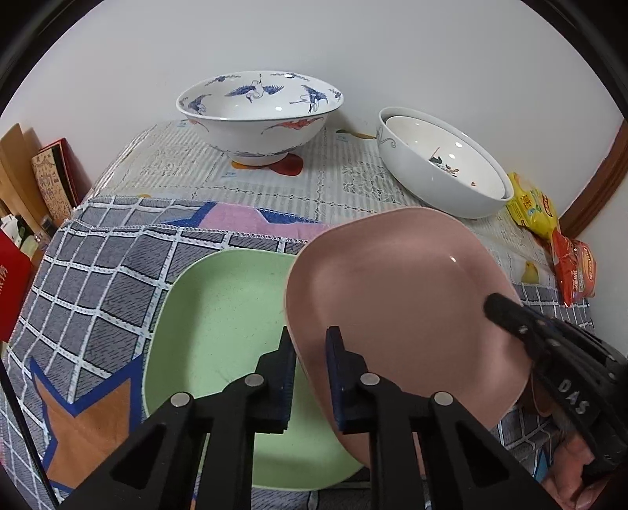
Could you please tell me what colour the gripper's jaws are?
The gripper's jaws are black.

What's the depth of the pink plate at (397,298) in this frame, in cm? Number only.
14.6

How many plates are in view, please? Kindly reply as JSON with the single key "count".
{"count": 2}

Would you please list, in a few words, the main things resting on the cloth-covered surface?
Plates, bowls and snack packets.

Need depth of the green plate at (219,325) from the camera. I need it in cm. Number only.
15.1

